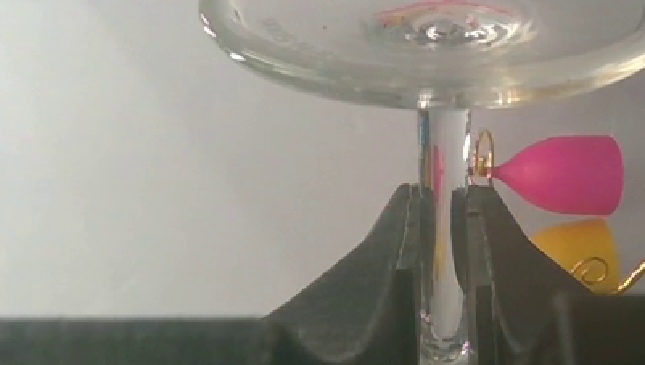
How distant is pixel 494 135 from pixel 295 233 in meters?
0.269

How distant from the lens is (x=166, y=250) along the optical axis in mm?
852

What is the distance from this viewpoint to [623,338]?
0.032 metres

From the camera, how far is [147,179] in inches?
33.14

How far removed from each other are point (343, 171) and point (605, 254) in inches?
12.88

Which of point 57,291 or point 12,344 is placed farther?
point 57,291

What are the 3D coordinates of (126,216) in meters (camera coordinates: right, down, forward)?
(-0.214, 0.035, 0.845)

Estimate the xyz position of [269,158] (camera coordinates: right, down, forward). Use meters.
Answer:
(-0.058, -0.030, 0.844)

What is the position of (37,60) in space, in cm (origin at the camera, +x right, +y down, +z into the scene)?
(-30.5, -13.6, 82.3)

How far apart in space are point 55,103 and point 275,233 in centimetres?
28.1

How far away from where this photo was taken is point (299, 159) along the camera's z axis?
84.6 cm

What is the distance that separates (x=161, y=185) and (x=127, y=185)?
0.117ft

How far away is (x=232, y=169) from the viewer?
2.771 ft

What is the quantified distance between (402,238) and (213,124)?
0.745 metres

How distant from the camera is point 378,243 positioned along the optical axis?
0.107 metres

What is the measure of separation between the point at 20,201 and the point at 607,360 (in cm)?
87.4

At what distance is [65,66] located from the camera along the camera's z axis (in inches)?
32.45

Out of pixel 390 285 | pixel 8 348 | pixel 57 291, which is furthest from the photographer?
pixel 57 291

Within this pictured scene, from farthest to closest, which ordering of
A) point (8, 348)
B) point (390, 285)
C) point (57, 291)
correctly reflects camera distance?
1. point (57, 291)
2. point (390, 285)
3. point (8, 348)

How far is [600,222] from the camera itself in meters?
0.681

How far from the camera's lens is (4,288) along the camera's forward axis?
848 millimetres

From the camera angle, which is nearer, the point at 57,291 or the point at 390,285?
the point at 390,285
